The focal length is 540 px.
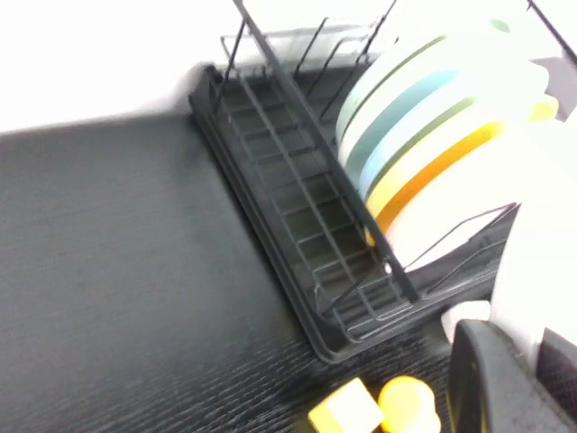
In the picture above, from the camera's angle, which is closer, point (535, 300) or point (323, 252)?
point (535, 300)

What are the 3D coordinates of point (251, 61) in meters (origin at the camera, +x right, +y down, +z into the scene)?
(-0.036, -0.175, 0.590)

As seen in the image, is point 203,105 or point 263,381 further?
point 203,105

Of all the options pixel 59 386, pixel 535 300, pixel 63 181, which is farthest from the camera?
pixel 63 181

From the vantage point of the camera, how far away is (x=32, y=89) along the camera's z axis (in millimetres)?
460

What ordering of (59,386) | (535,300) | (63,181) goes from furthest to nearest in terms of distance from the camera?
(63,181) → (59,386) → (535,300)

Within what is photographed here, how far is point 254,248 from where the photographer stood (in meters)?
0.507

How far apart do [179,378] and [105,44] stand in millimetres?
280

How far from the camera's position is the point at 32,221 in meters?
0.447

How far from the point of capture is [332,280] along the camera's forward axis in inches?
19.63

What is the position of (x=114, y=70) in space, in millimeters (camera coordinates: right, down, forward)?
(-151, -136, 488)

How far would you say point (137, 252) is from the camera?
1.522 feet

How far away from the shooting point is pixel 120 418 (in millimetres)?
391

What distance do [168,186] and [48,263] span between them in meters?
0.128

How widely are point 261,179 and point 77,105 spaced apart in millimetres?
180

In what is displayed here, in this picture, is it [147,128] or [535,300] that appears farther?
[147,128]

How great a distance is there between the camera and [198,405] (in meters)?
0.413

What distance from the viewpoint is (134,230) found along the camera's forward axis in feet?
1.554

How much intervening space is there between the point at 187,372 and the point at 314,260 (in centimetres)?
15.3

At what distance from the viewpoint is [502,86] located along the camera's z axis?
0.422 meters

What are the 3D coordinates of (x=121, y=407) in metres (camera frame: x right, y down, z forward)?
(-0.118, 0.132, 0.395)

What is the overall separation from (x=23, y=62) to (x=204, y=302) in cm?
24.0

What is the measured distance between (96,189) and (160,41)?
143mm
